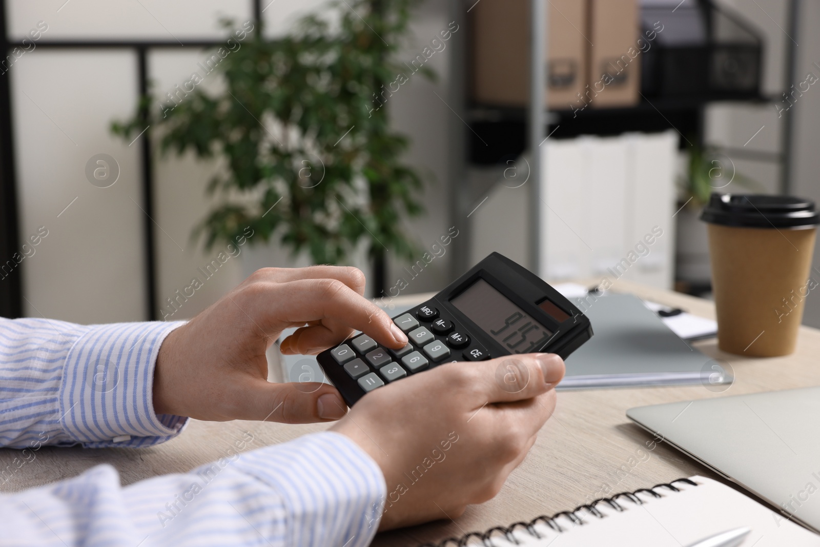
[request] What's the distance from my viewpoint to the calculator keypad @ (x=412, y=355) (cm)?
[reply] 55.0
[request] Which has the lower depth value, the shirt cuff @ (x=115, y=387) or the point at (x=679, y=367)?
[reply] shirt cuff @ (x=115, y=387)
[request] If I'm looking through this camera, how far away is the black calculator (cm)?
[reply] 57.0
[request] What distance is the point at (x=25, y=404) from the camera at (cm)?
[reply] 57.8
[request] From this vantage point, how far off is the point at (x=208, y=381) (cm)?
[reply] 57.4
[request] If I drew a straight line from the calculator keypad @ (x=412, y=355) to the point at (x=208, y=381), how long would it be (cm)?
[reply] 10.9
